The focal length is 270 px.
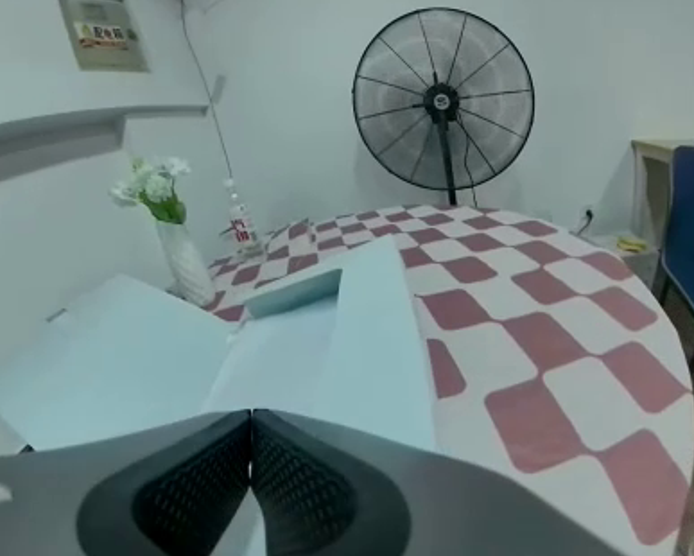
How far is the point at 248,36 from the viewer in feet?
4.03

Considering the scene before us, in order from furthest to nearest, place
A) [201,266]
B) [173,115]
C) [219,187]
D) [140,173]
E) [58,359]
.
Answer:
[219,187] > [173,115] > [201,266] > [140,173] > [58,359]

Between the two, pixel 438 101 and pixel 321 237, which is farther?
pixel 438 101

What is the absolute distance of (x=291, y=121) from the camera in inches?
57.26

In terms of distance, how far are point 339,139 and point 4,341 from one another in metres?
1.82

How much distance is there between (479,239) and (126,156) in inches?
56.57

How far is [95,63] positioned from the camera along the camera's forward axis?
0.66 meters

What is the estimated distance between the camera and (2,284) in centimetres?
42.8

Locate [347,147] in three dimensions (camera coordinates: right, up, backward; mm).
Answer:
(29, 733, -1500)

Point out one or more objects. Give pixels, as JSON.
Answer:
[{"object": "folder", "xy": [221, 350]}]

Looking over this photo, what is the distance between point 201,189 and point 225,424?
1570 mm

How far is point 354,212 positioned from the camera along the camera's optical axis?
1.66 metres

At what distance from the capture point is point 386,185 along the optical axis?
1.57 m

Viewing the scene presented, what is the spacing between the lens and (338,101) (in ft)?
4.54

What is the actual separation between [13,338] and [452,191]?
1928 mm

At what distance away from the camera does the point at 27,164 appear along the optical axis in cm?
50.6

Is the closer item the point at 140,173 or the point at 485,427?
the point at 485,427

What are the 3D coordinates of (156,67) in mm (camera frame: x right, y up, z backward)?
(-893, 1143, -969)
